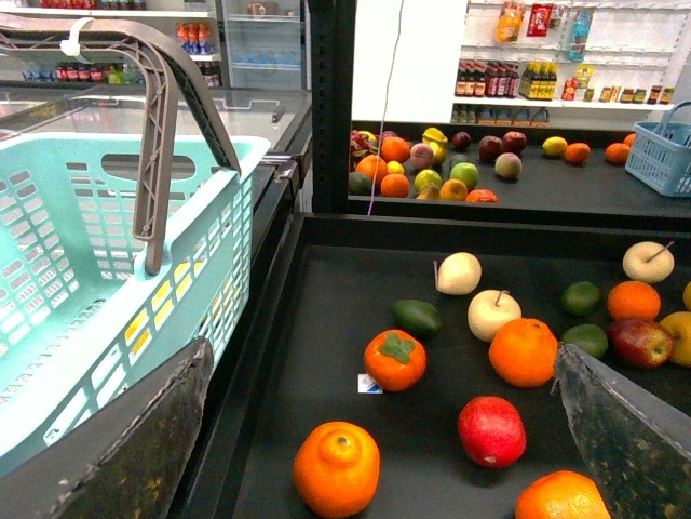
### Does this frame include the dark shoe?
no

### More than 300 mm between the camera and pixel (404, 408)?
yes

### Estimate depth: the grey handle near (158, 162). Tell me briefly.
About 229 mm from the camera.

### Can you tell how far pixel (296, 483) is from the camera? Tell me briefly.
Close to 452 mm.

